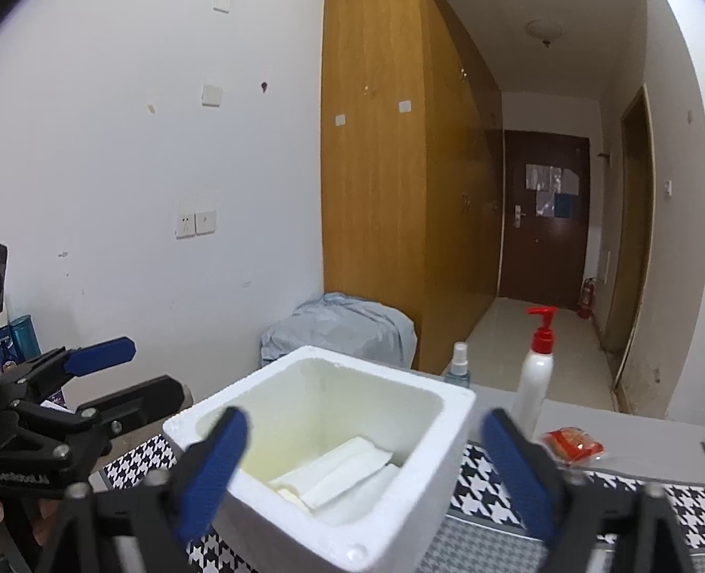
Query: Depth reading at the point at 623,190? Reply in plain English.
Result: Estimated at 6.2 feet.
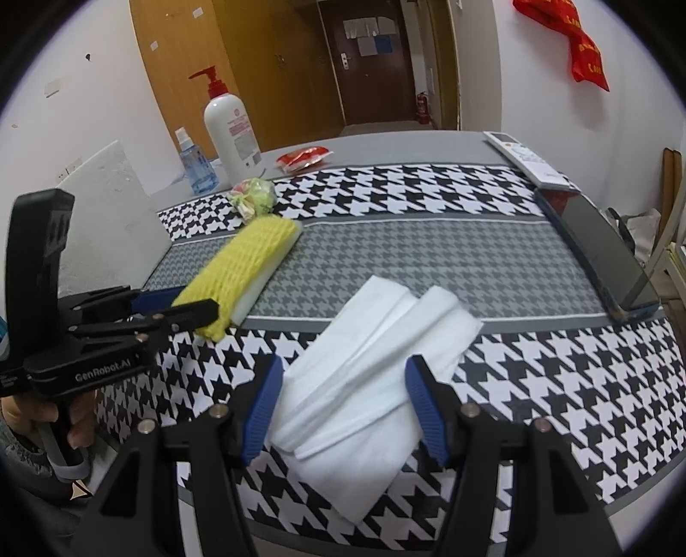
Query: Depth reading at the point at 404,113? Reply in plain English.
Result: Estimated at 9.8 feet.
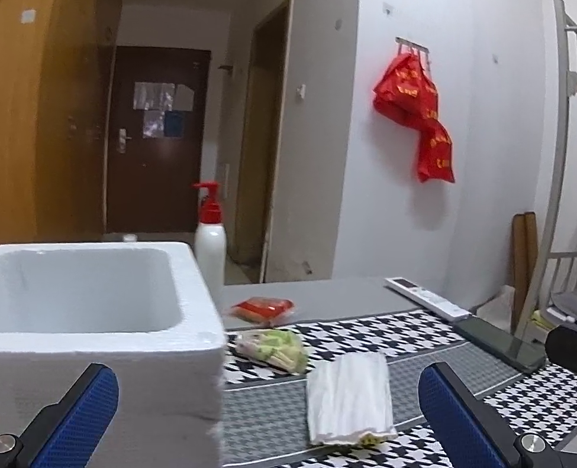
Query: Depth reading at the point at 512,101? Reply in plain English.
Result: Estimated at 6.2 feet.
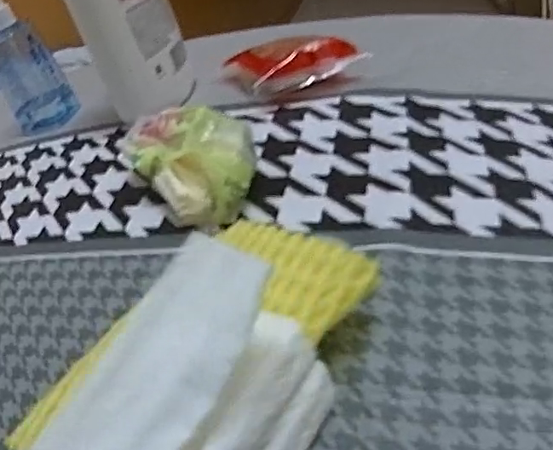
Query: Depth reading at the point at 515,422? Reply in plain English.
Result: Estimated at 0.4 feet.
